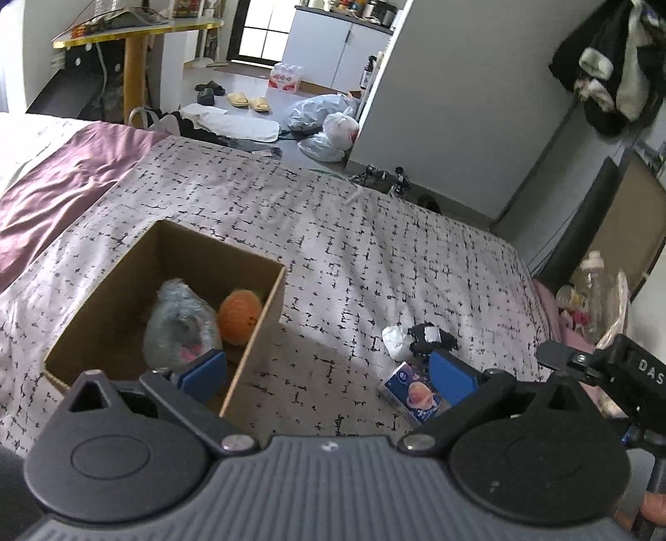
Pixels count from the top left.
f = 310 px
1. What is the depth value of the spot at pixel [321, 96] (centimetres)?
146.4 cm
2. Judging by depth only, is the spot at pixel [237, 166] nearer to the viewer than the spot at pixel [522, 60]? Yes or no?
Yes
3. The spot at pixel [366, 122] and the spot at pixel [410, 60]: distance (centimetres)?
36.6 cm
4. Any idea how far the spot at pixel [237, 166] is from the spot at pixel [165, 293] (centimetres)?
35.2 cm
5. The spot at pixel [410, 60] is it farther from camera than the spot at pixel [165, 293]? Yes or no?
Yes
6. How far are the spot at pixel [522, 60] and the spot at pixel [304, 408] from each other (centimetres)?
151.6 cm
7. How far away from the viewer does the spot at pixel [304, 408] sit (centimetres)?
28.9 cm
